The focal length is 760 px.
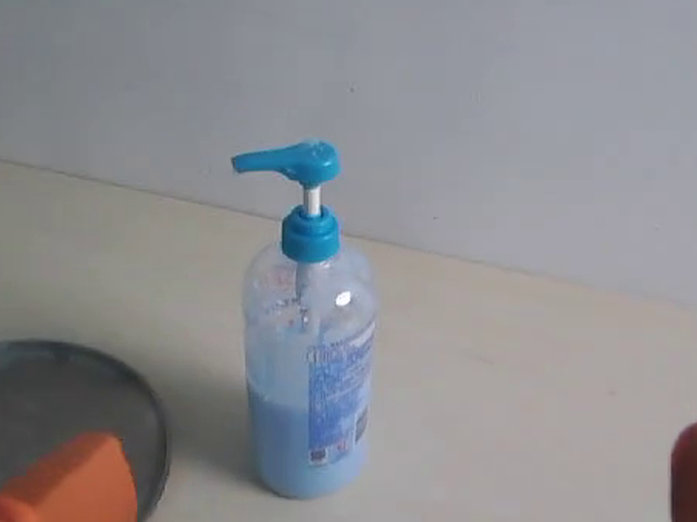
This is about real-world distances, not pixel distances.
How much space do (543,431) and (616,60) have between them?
0.308 m

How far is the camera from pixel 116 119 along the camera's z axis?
82.3cm

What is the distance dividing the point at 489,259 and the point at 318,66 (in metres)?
0.257

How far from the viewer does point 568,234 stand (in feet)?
2.388

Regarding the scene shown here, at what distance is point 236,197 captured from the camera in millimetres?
837

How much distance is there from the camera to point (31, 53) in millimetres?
806

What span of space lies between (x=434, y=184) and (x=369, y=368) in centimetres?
28.4

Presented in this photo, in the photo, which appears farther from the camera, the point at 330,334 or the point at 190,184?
the point at 190,184

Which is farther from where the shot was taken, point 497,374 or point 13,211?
point 13,211

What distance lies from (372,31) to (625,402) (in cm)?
38.7

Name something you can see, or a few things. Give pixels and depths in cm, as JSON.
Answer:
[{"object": "steel plate", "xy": [13, 390], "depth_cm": 62.3}, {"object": "blue bottle", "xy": [309, 381], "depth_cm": 47.9}]

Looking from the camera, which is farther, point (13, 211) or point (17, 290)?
point (13, 211)

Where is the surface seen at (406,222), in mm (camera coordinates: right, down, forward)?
(60, -40, 783)

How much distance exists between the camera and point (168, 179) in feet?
2.792

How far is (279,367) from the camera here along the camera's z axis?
1.560 feet

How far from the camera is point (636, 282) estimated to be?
736 millimetres

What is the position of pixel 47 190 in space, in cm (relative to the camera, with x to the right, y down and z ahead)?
(-32.9, -7.7, 86.3)

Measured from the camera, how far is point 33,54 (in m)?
0.807
